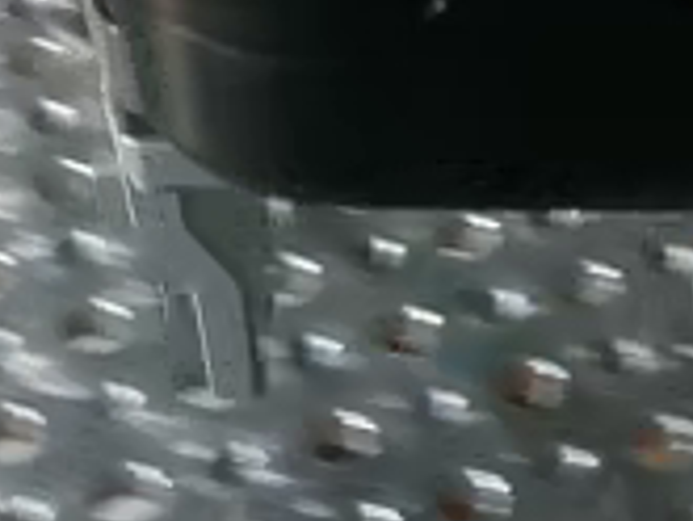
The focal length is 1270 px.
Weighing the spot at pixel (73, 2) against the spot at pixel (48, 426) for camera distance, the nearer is the spot at pixel (48, 426).
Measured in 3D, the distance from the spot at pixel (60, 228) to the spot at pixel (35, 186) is 1 centimetre.
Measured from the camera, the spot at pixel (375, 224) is 20 centimetres away.
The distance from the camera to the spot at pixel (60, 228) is 20 centimetres.
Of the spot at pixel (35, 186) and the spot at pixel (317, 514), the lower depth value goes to the spot at pixel (317, 514).
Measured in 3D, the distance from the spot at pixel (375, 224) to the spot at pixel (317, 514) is 5 centimetres.
